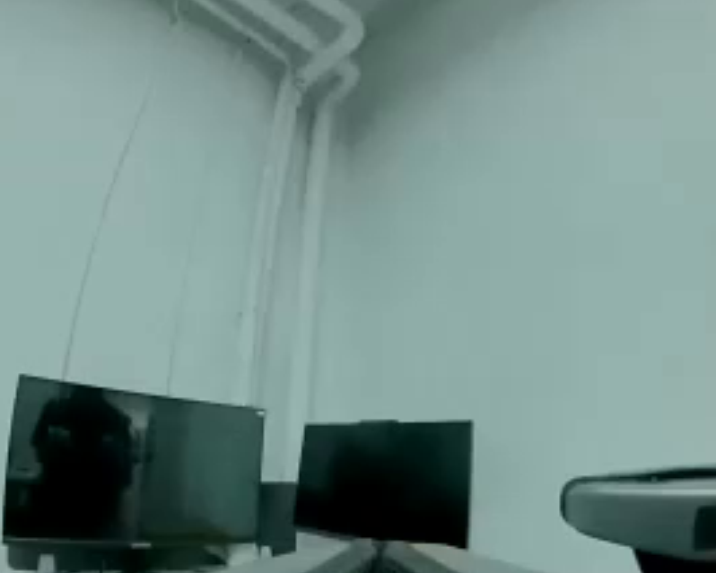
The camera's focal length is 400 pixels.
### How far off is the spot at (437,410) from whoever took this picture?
122.8 centimetres

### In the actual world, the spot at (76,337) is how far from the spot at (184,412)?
41.1 centimetres

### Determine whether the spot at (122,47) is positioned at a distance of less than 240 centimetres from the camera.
yes

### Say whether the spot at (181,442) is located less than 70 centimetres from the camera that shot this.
no

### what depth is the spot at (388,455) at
97.4 centimetres

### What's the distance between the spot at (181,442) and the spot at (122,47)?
146.6 centimetres

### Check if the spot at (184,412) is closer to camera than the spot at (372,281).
yes

